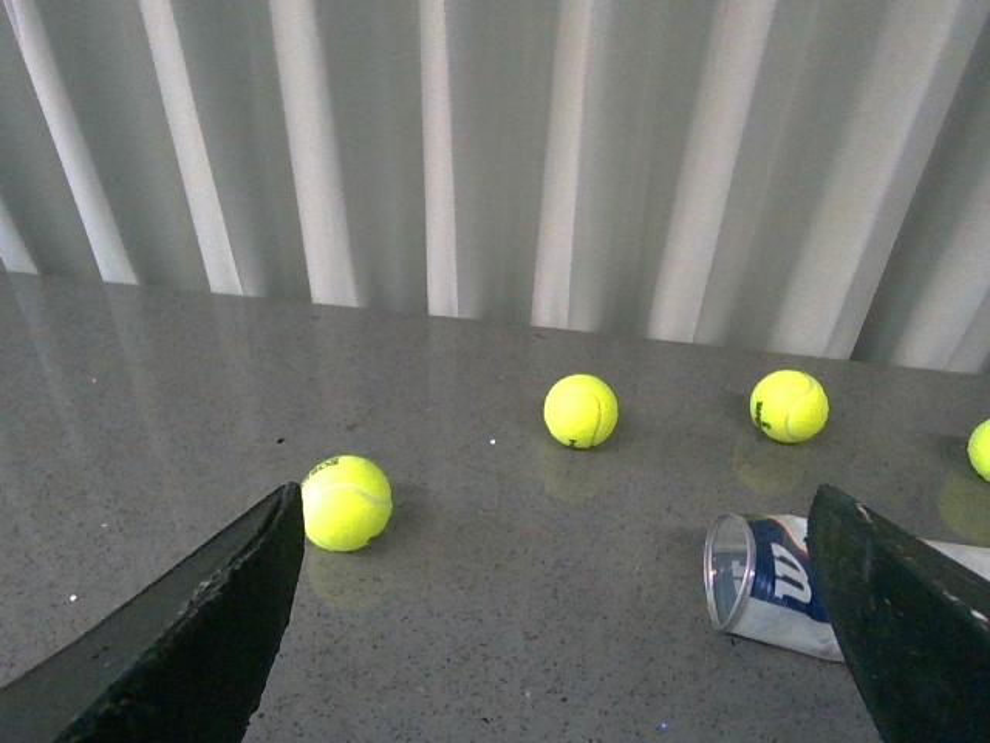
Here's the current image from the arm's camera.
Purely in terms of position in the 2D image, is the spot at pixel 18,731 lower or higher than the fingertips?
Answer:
lower
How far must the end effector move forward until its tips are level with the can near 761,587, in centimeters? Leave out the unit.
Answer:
17.4
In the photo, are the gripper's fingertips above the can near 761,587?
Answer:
yes
